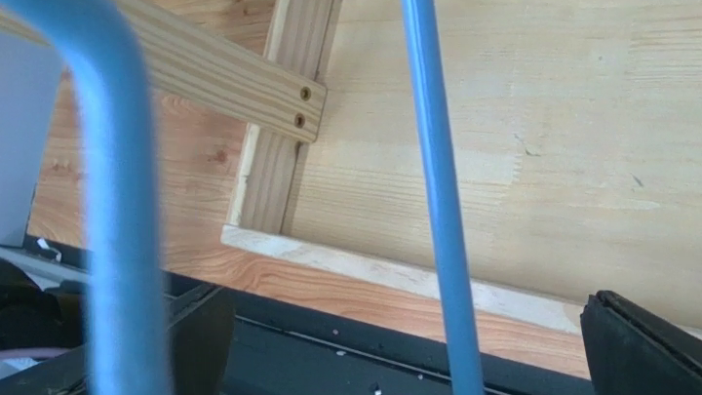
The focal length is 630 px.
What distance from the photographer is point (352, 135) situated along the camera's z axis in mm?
497

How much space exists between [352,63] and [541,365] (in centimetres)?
27.6

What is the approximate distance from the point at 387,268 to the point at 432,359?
0.078 meters

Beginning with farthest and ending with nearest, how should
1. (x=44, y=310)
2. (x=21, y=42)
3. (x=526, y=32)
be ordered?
(x=21, y=42) → (x=44, y=310) → (x=526, y=32)

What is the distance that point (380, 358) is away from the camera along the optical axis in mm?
448

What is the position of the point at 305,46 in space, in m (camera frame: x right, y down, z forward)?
(-0.035, -0.122, 0.521)

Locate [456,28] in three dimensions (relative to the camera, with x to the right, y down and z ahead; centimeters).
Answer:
(7.7, -12.1, 45.3)

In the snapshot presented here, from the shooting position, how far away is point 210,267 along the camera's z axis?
23.02 inches

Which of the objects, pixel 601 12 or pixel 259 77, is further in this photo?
pixel 259 77

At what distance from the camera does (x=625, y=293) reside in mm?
343

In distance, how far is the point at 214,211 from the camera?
0.594 meters

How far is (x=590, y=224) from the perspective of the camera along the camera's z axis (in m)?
0.364

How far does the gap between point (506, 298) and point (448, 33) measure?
209mm

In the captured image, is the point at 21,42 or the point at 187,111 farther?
the point at 21,42

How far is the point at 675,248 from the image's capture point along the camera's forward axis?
1.086ft

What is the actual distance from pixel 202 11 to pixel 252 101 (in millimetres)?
244

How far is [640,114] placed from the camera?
0.358 meters

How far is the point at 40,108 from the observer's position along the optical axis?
0.893m

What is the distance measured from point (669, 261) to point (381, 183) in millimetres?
210

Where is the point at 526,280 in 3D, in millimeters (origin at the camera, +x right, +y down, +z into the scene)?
(110, 52, 382)

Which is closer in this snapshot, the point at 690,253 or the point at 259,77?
the point at 690,253

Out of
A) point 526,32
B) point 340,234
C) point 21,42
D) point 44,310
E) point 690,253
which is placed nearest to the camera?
point 690,253

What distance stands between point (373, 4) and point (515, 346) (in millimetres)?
288
